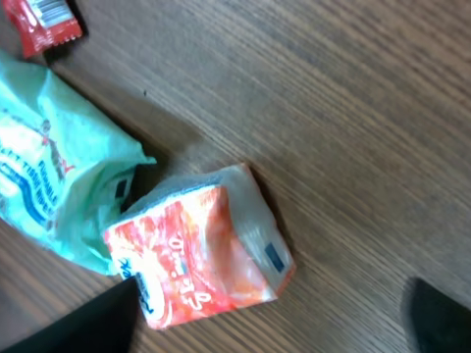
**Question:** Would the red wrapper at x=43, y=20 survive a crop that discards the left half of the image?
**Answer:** no

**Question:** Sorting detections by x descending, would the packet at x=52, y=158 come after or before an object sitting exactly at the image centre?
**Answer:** after

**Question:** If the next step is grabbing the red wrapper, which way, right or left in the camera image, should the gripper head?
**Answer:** left

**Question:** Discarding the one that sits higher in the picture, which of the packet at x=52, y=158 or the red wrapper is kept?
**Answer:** the packet

